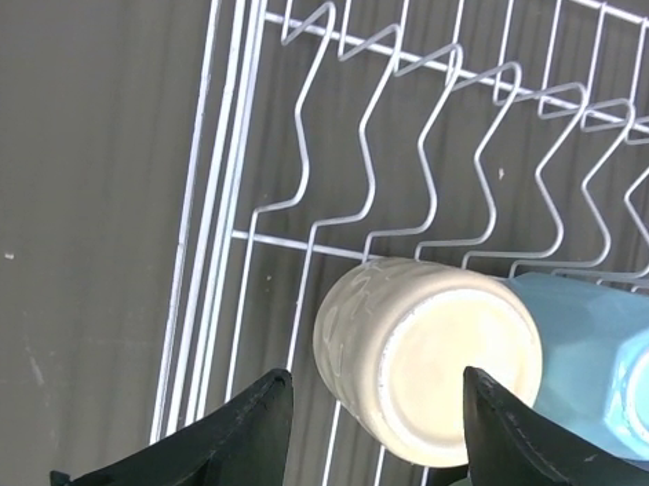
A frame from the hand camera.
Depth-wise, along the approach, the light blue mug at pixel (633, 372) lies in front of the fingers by 38 millimetres.
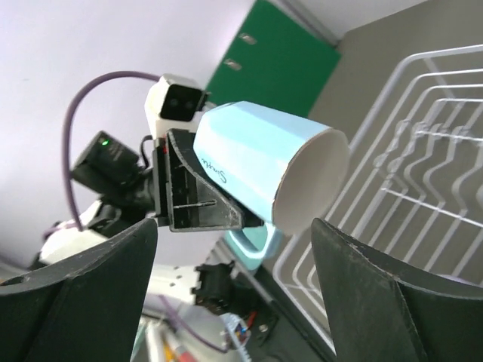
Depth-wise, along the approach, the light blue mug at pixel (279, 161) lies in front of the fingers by 38 millimetres.
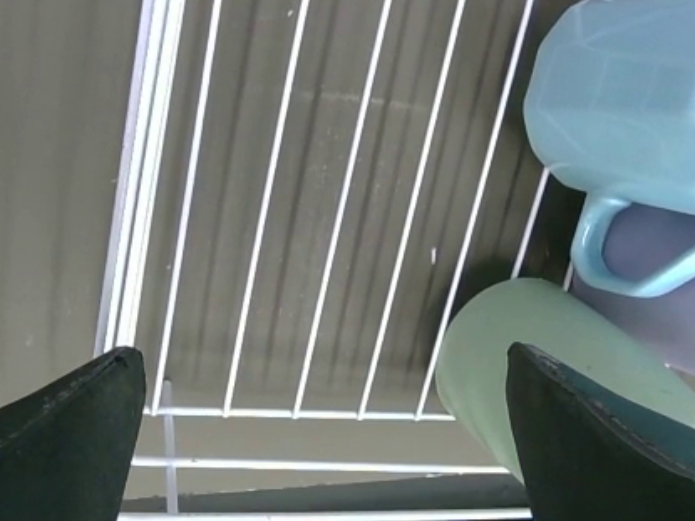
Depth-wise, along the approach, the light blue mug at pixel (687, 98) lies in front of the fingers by 85 millimetres.
